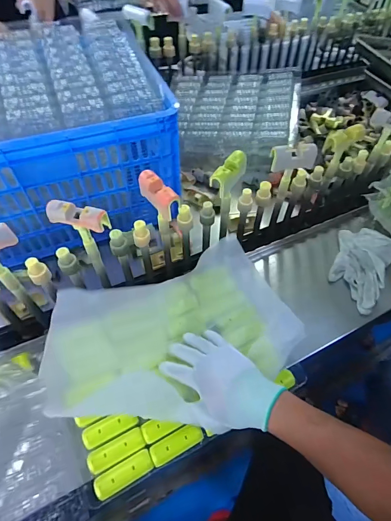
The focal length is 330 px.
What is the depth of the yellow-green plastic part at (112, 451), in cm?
47.1
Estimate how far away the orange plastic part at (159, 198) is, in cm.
48.2
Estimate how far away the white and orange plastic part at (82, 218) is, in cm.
44.4
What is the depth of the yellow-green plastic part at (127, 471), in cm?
45.6
